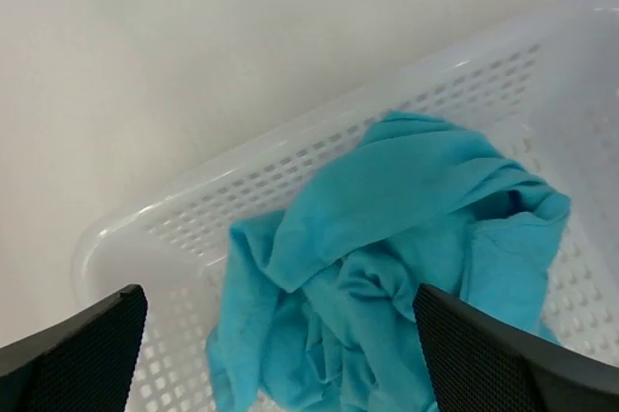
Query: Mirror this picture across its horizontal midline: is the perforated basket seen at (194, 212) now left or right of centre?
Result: left
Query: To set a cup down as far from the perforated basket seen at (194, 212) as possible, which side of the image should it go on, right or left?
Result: right
